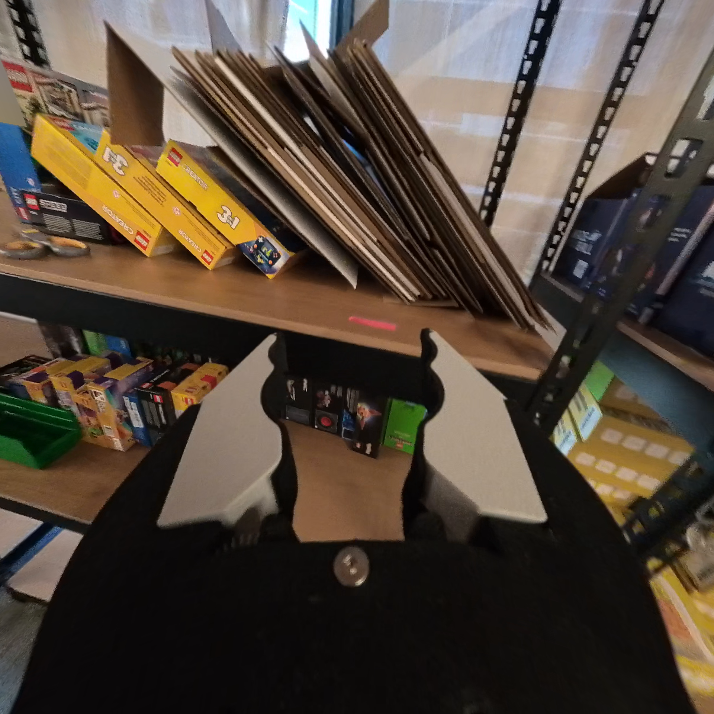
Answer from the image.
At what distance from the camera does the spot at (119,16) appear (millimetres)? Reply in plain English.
Relative to the camera, the spot at (119,16) sits at a depth of 704 millimetres.
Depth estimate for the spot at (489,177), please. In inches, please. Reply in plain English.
Measured from the camera, the spot at (489,177) is 27.6 inches away.
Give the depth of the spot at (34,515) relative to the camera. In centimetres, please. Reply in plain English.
The depth of the spot at (34,515) is 63.5 centimetres.
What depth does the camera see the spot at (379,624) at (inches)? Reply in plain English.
From the viewpoint of this photo, the spot at (379,624) is 1.7 inches away.
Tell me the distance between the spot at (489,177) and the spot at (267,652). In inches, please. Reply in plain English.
The direct distance between the spot at (489,177) and the spot at (267,652) works out to 34.1 inches.
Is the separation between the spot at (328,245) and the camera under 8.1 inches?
no
